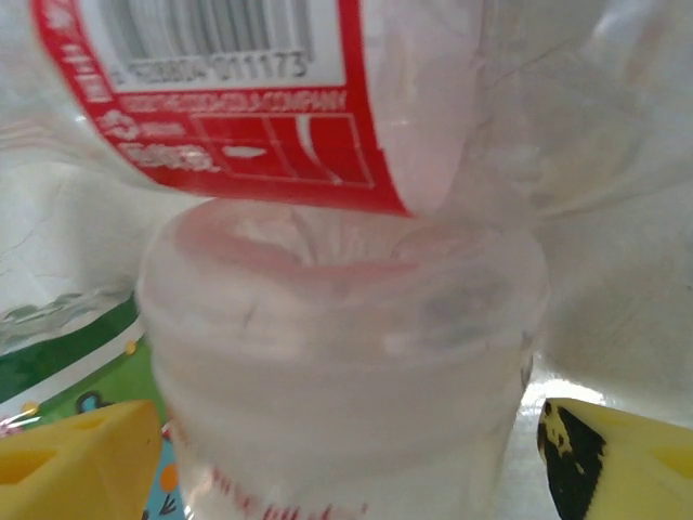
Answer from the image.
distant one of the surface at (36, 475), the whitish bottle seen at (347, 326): whitish bottle seen at (347, 326)
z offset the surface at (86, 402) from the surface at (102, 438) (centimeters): 4.9
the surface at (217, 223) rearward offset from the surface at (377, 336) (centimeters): 2.3
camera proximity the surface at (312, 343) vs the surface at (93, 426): surface at (93, 426)
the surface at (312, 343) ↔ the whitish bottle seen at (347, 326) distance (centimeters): 1.1
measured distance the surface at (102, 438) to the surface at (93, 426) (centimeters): 0.6
